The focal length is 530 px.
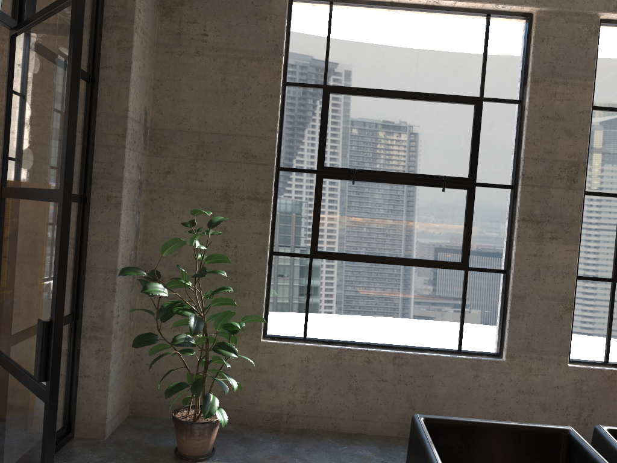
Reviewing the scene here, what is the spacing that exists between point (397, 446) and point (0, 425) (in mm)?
2495

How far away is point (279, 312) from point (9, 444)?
2.01m

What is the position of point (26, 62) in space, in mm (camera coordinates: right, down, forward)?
(-1234, -737, 2340)

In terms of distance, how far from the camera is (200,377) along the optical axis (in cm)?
354

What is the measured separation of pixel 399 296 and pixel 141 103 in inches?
90.2

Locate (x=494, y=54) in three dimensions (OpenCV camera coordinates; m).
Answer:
(1.37, -1.30, 3.91)

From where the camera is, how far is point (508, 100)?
12.8 feet

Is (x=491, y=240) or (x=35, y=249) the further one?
(x=491, y=240)

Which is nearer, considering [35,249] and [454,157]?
[35,249]

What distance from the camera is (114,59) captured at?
11.2 feet

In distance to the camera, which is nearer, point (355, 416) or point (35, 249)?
point (35, 249)

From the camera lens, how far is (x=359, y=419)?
3913 mm

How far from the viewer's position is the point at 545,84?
3.85 meters

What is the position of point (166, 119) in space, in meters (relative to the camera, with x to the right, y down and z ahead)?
(-1.03, -0.81, 3.87)

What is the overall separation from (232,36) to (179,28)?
39 centimetres

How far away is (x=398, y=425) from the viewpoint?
3.91m

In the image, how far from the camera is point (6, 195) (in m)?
2.45

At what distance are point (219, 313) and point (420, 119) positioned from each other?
201cm

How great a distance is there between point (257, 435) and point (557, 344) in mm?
2258

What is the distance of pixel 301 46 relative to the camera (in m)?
3.92

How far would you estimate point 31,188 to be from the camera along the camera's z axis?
7.25 ft
